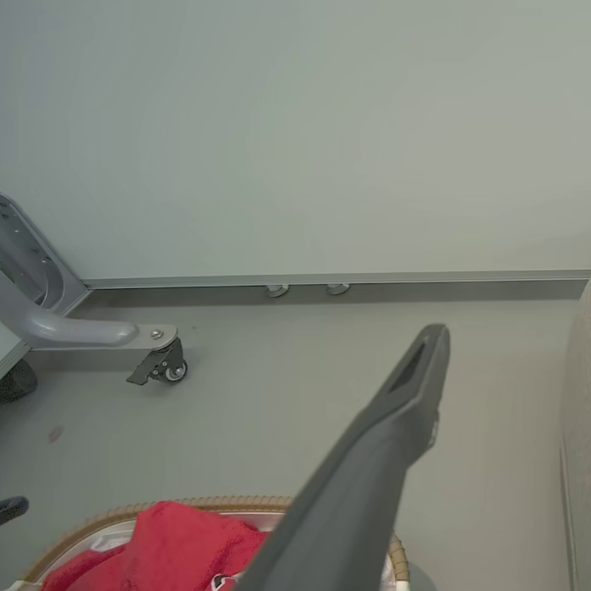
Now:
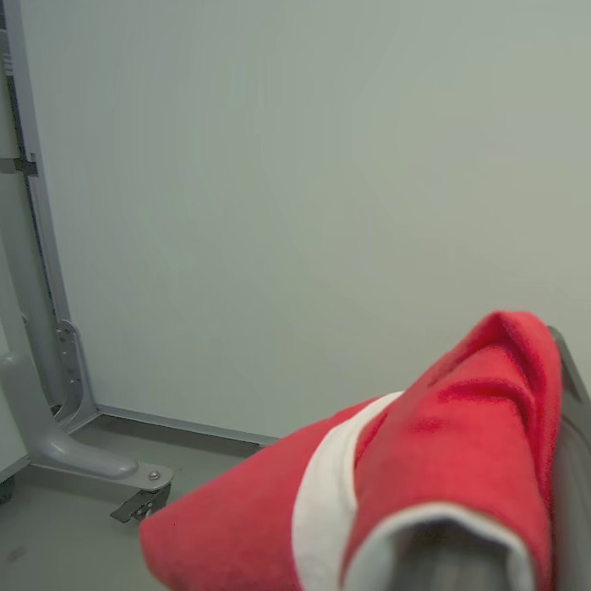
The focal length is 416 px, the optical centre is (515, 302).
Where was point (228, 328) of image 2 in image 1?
[165, 154]
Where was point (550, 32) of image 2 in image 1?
out of view
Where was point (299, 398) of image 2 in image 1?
[283, 226]
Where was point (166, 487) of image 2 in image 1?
[175, 343]
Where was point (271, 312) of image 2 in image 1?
[203, 118]
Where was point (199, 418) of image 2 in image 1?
[191, 272]
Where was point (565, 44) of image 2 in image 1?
out of view
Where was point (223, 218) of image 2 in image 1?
out of view
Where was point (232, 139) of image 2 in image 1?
out of view
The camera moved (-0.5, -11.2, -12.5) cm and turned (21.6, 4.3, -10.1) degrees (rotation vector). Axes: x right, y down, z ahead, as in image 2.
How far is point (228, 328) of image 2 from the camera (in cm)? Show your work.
In image 1: (165, 154)
Lens distortion: too large to triangulate
Depth by eye ~ 65.1 cm
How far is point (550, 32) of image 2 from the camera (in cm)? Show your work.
In image 1: out of view, so can't triangulate
Depth by eye ~ 50.1 cm
